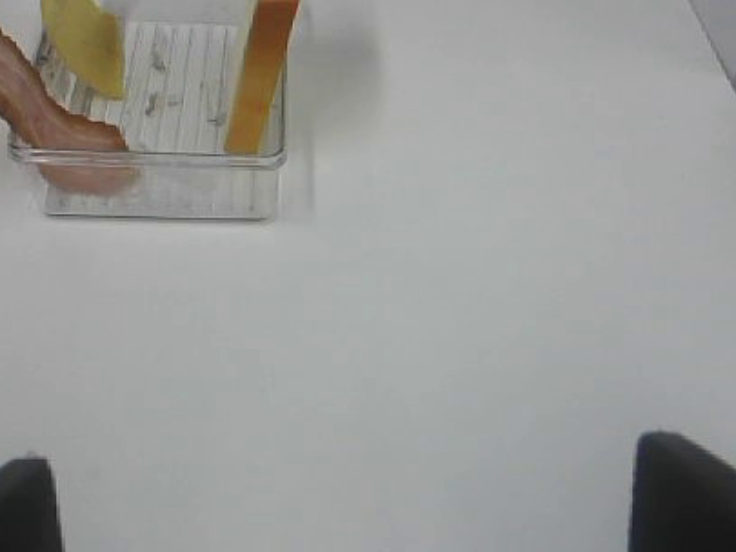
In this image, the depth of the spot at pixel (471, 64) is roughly five hundred sixty-eight millimetres.
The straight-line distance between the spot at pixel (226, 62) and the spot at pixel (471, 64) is one hundred fifty-two millimetres.
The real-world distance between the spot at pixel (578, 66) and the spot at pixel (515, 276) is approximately one hundred eighty-six millimetres.
